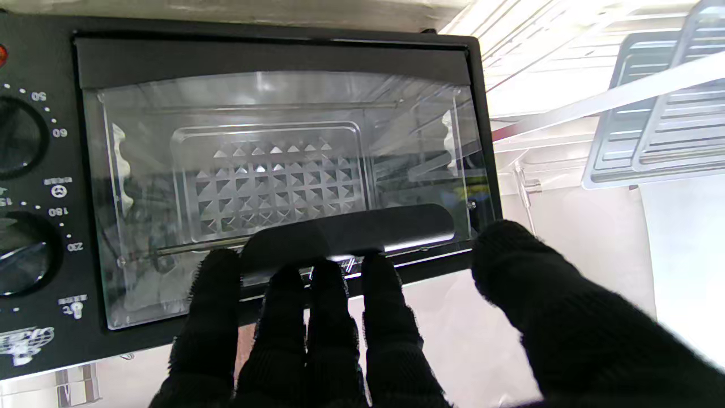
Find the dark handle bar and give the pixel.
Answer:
(349, 233)

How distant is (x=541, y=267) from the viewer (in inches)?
2.74

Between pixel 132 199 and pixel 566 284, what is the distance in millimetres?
194

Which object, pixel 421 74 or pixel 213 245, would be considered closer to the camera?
pixel 213 245

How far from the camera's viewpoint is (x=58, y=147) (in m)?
0.15

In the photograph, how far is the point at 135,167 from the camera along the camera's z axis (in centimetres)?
16.9

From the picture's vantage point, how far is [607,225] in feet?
2.40

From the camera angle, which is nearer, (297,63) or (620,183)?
(297,63)

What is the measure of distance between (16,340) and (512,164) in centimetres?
75.6

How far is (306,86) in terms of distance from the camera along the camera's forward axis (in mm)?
201

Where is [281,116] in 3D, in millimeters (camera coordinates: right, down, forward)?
(-44, -56, 198)

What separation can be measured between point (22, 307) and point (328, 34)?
0.22m

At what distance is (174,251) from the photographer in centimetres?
17.4

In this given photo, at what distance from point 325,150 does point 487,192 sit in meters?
0.13

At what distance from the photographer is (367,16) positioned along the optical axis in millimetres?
229

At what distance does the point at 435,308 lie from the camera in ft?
1.92

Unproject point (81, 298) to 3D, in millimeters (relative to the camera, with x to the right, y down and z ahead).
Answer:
(-130, 46, 148)

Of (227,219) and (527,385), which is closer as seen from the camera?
(227,219)
